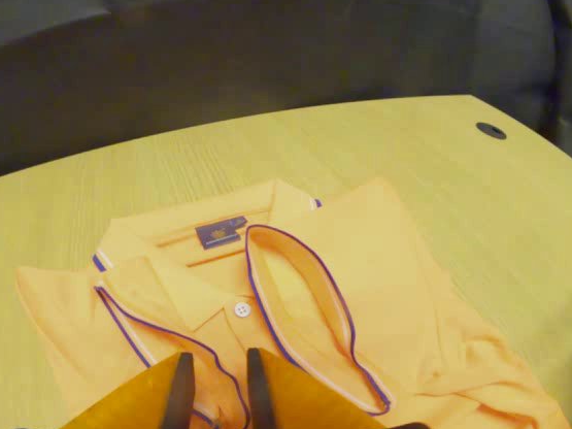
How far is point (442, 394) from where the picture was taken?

I'd estimate 14.5 cm.

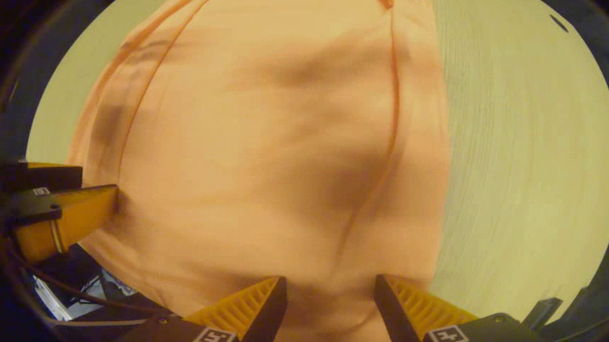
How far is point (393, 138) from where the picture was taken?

I'd estimate 12.0 cm.

